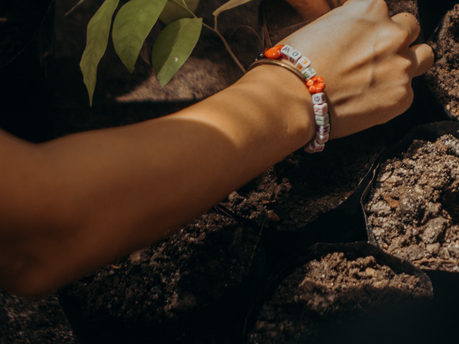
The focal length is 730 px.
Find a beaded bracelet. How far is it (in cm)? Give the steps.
Position in the image: (311, 84)
Edges: (280, 44), (330, 138)
Span in pixels = √((330 − 280)² + (138 − 44)²) = 106 px
True span ≈ 6.3 cm
Depth = focal length × true span ÷ span in pixels = 730 × 6.3 ÷ 106 = 43.4 cm
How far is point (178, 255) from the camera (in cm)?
45.5
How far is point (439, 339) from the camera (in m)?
0.407
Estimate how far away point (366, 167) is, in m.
0.504
